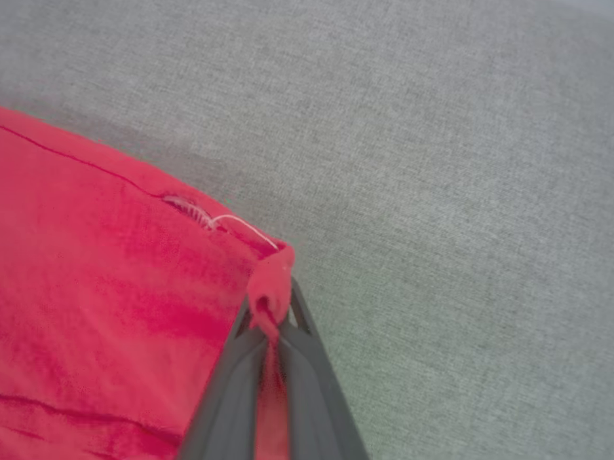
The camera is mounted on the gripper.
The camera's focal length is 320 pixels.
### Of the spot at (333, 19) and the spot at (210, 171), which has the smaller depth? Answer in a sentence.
Between the spot at (333, 19) and the spot at (210, 171), the lens is nearest to the spot at (210, 171).

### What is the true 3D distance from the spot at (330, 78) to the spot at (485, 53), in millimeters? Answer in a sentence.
The actual distance between the spot at (330, 78) and the spot at (485, 53) is close to 90 millimeters.

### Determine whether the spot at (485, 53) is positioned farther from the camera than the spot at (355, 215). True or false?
true

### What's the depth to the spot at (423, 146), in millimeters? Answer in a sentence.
The spot at (423, 146) is at a depth of 171 millimeters.

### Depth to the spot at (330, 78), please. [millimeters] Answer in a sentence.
The depth of the spot at (330, 78) is 173 millimeters.

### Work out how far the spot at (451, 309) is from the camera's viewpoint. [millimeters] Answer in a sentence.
The distance from the camera to the spot at (451, 309) is 158 millimeters.

